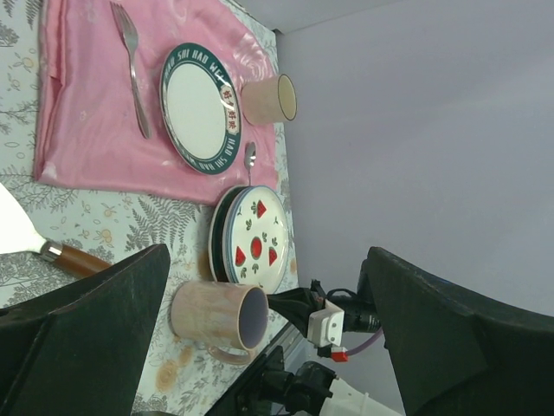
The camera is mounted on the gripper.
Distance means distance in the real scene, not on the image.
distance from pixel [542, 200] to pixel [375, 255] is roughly 743 mm
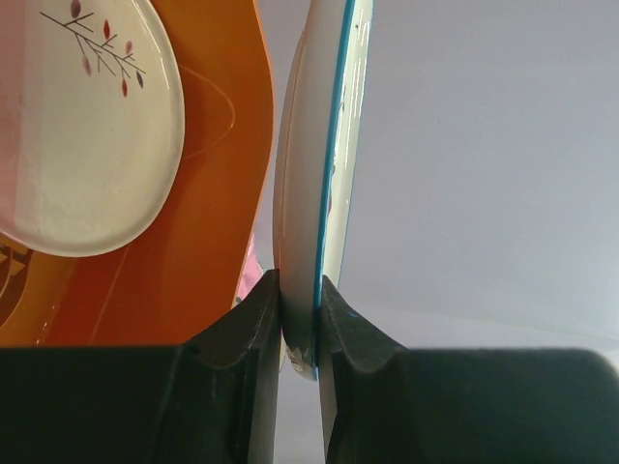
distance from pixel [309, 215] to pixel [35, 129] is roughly 200 mm
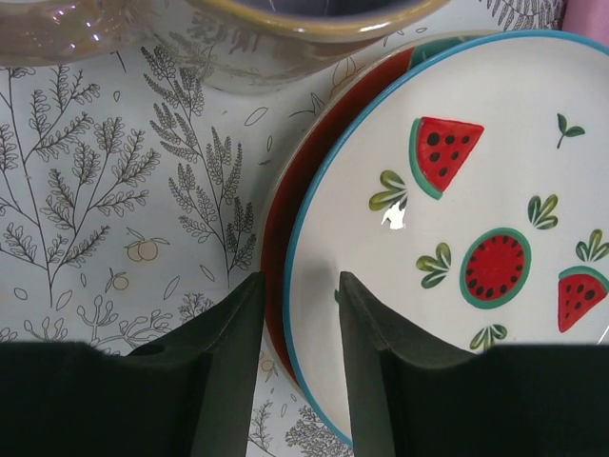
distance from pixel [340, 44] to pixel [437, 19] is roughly 149 mm
